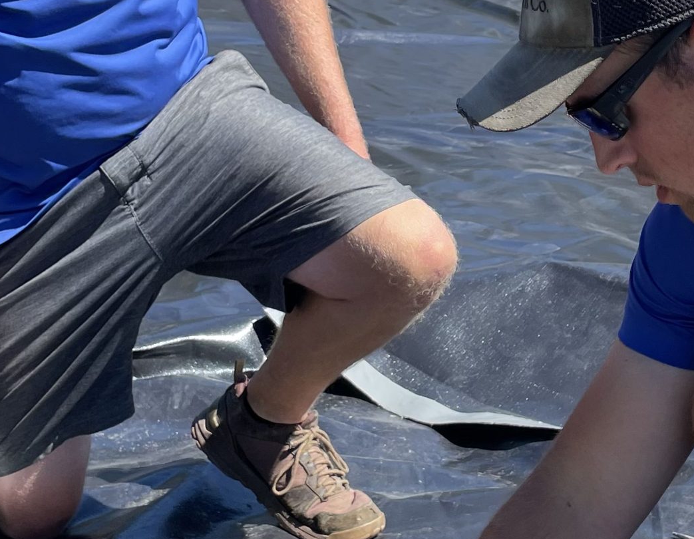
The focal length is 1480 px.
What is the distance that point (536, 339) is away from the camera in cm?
268

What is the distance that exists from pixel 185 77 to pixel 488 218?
3.24 feet

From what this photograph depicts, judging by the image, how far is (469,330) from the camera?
272cm

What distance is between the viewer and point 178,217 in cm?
224

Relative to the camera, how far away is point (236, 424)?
2.24 metres

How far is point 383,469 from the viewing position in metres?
2.42

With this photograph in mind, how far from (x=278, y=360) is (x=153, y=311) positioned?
553 mm

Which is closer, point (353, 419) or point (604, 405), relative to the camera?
point (604, 405)

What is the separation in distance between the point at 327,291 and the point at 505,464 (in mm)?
419

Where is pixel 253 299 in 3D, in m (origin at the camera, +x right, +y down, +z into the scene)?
(-0.17, 0.06, 2.79)

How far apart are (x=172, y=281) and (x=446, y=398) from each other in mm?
599

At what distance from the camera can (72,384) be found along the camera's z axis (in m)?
2.24

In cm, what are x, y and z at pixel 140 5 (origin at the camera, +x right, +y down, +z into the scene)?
(-30, -38, 216)

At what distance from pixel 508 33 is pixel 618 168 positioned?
108 inches

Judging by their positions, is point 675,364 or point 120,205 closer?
point 675,364

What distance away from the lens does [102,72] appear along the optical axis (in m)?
2.15

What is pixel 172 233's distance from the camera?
2247mm

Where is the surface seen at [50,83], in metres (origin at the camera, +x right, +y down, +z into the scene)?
(-0.42, -0.26, 2.11)

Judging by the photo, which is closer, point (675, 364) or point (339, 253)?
point (675, 364)

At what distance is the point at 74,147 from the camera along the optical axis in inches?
85.3

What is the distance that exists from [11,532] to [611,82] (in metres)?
1.16
